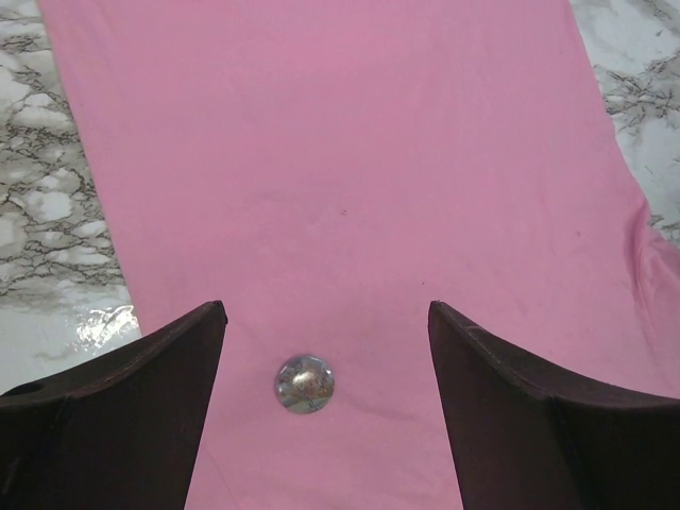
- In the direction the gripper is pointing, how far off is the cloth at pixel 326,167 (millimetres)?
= 197
